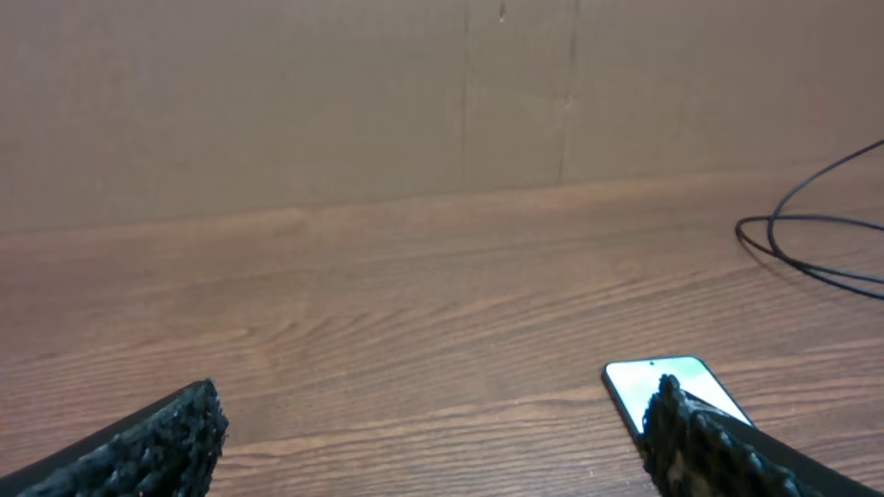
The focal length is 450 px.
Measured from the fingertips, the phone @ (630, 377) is 26.6 centimeters away.
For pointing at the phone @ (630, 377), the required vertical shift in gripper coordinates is down.
